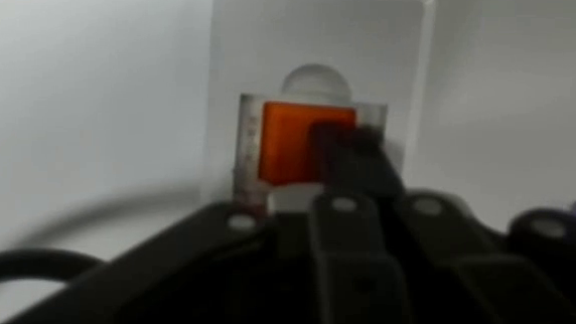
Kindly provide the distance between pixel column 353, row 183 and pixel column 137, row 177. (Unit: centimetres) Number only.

9.0

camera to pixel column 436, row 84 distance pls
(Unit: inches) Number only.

8.1

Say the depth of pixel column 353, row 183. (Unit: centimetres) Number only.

14.1

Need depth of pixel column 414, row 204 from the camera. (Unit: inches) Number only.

5.2

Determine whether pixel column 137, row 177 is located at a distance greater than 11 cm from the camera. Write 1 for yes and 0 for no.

1

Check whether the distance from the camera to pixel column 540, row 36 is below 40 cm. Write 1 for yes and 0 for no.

1

